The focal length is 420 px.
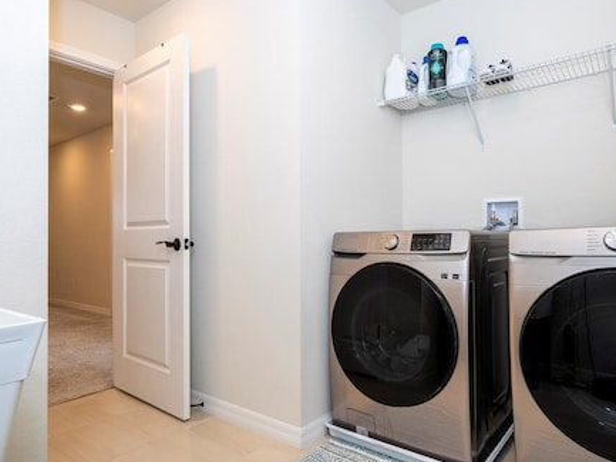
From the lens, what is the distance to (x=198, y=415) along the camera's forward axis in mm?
2119

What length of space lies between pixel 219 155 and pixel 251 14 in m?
0.68

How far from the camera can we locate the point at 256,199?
195 cm

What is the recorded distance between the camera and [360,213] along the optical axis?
2119 millimetres

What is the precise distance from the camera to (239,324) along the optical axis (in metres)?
2.02

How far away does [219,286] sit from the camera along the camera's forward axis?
211cm

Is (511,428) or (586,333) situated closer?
(586,333)

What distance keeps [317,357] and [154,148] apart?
1398mm

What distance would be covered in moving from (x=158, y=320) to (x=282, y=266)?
838mm

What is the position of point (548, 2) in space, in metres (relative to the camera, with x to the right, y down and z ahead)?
(1.18, -1.12, 1.97)

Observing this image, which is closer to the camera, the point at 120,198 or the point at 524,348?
the point at 524,348

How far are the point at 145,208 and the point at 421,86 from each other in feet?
5.32

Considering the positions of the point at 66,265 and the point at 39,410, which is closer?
the point at 39,410

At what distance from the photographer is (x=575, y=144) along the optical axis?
74.1 inches

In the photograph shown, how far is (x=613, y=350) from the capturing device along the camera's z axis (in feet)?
3.87

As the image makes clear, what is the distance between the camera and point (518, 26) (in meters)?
2.05

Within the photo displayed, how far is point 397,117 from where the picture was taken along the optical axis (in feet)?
7.97

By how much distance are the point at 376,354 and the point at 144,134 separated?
171 centimetres

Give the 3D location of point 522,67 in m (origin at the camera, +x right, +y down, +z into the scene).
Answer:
(1.04, -0.79, 1.95)

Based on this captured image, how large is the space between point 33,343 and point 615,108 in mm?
2236

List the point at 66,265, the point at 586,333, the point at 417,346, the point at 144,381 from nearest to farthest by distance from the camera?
1. the point at 586,333
2. the point at 417,346
3. the point at 144,381
4. the point at 66,265

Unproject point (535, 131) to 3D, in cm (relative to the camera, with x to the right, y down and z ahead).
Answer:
(113, -49, 200)

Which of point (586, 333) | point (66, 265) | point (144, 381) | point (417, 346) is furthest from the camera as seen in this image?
point (66, 265)
